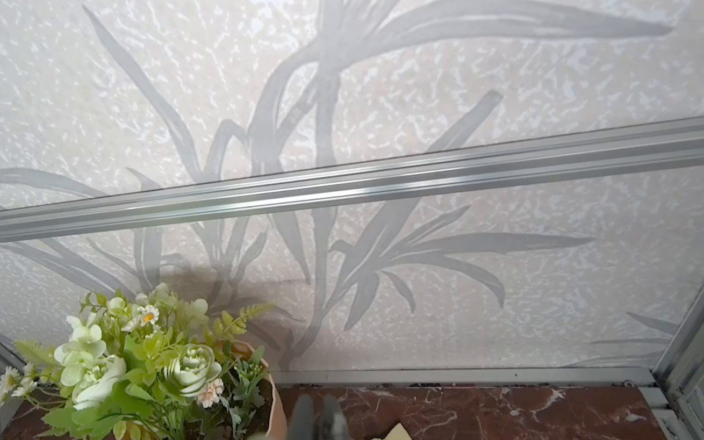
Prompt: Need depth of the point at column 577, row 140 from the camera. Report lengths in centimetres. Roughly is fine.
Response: Roughly 37 centimetres.

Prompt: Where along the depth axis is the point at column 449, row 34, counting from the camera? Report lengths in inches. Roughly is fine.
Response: Close to 13 inches.

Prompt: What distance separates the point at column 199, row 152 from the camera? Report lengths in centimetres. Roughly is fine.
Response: 41 centimetres from the camera.

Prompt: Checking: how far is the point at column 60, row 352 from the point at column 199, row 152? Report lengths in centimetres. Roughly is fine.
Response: 25 centimetres

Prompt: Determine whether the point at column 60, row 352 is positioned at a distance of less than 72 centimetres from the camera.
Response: yes

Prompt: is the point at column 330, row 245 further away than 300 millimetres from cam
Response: yes

